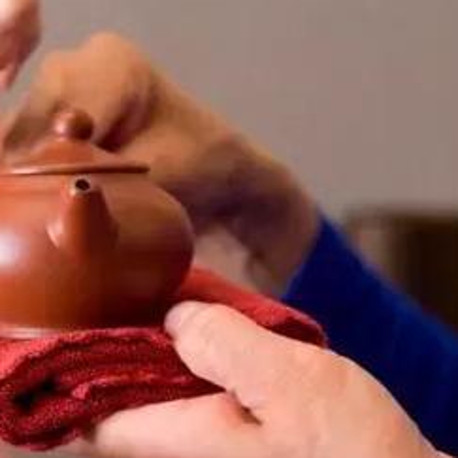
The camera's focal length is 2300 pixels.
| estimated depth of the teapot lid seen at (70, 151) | 837 mm |
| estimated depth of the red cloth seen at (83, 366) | 786 mm |
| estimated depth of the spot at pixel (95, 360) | 787 mm |
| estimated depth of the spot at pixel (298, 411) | 757 mm |
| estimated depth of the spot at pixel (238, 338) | 772 mm |
